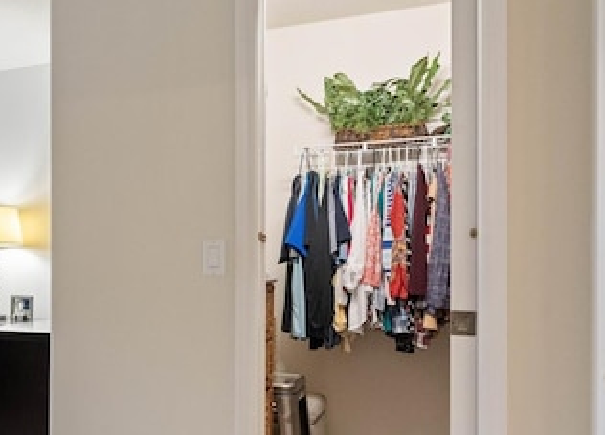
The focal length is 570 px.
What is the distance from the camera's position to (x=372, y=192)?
2870mm

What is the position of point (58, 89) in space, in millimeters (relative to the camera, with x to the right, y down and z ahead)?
(-847, -441, 1949)

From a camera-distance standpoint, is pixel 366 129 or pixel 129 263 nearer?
pixel 129 263

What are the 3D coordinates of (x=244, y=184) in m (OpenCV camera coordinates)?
(-0.18, -0.09, 1.76)

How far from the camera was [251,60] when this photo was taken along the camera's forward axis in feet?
5.91

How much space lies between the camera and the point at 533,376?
5.15ft

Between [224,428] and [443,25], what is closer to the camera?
[224,428]

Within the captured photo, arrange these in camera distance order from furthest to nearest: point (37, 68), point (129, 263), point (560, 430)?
point (37, 68) → point (129, 263) → point (560, 430)

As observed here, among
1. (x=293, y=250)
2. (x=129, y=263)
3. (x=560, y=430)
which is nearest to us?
(x=560, y=430)

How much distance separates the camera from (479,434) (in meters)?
1.55

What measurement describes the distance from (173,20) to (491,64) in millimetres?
951

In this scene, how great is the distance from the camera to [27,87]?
150 inches

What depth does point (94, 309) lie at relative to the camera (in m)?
1.84

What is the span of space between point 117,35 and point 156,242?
70 cm

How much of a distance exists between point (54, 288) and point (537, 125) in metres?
1.53

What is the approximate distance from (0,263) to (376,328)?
2.58 meters

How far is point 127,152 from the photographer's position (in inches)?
73.8

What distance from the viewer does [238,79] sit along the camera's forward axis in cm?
180

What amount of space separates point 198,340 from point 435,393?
1.70 metres

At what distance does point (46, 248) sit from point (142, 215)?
2.17 metres

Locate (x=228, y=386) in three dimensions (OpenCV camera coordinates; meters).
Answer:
(-0.23, 0.52, 1.71)

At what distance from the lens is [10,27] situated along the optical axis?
10.5 ft
